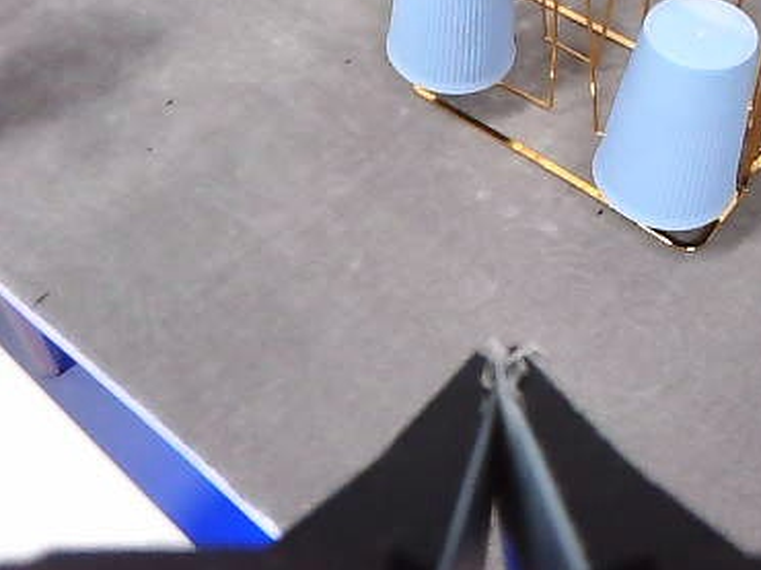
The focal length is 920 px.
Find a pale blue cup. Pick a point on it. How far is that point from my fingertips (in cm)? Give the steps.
Where the fingertips would meet: at (507, 373), depth: about 13.4 cm
Pale blue cup: at (671, 147), depth: about 47.0 cm
Ahead = object depth - fingertip depth = 47.0 - 13.4 = 33.6 cm
Right of the fingertips: about 8.3 cm
Down from the fingertips: about -5.0 cm
Straight-line distance = sqrt(ahead^2 + right^2 + down^2) = sqrt(33.6^2 + 8.3^2 + (-5.0)^2) = 35.0 cm
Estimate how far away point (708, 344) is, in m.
0.510
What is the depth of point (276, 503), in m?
0.460
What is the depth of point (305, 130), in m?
0.603
